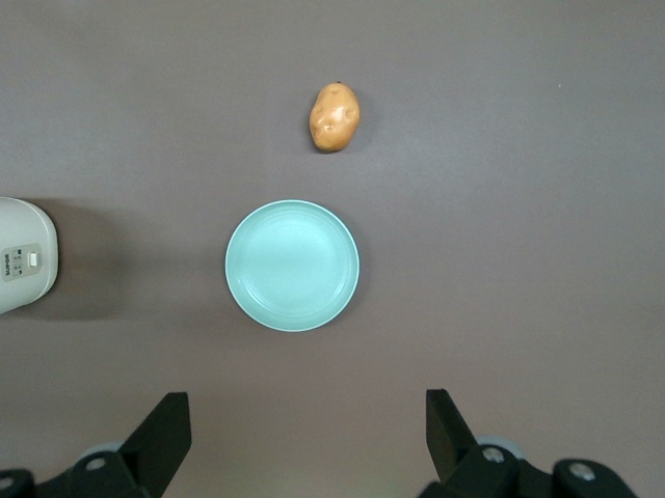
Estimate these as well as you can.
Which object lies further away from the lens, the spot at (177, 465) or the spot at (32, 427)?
the spot at (32, 427)
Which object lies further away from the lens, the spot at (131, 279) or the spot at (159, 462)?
the spot at (131, 279)
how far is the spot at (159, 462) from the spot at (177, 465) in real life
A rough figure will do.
approximately 12 mm
